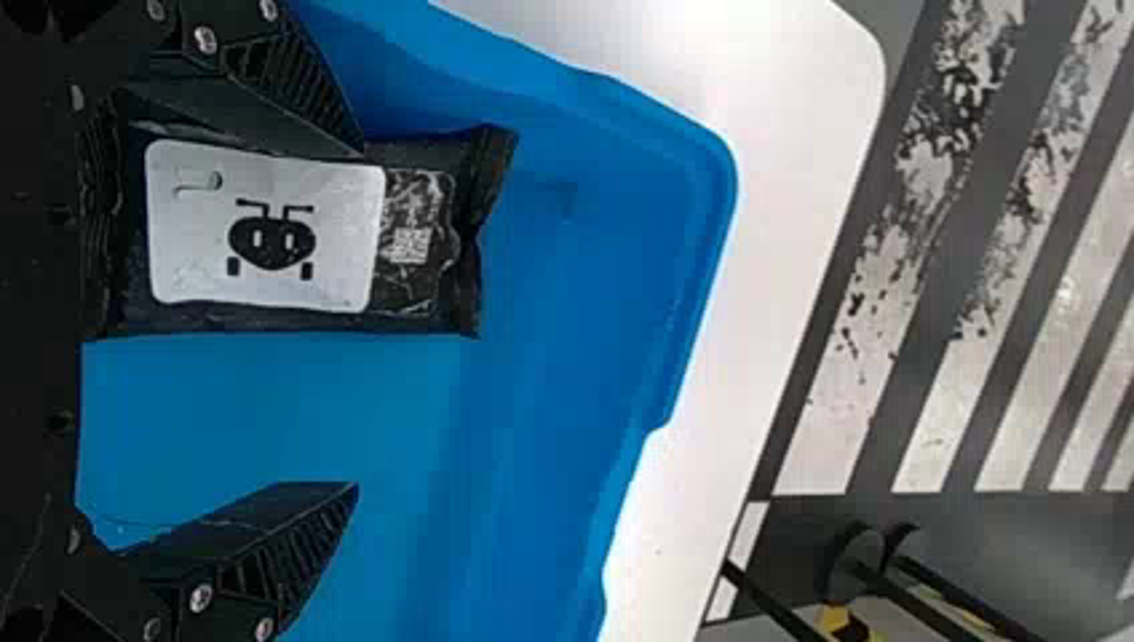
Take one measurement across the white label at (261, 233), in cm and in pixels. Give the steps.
Actual size ~ 4.7 cm
Opposite edges: (257, 304), (266, 157)
Size in the image = sqrt((266 - 257)**2 + (304 - 157)**2) = 147 px
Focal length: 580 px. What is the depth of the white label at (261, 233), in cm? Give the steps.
Depth = focal length * actual size / size in the image = 580 * 4.7 / 147 = 18.5 cm
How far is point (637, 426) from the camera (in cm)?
24.3
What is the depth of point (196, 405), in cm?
21.2
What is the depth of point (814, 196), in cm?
36.8
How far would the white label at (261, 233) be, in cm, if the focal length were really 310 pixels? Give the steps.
Depth = focal length * actual size / size in the image = 310 * 4.7 / 147 = 9.9 cm
